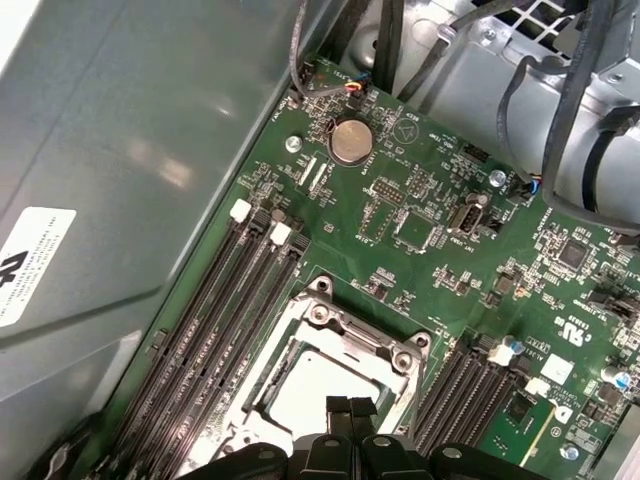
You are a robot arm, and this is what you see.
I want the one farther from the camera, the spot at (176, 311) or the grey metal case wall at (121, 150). the spot at (176, 311)
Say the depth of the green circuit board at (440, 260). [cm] 19.4cm
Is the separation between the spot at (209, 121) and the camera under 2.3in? no
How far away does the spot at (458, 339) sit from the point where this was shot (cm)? 19.4cm
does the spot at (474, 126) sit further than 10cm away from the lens yes
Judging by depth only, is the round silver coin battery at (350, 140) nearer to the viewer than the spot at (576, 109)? no
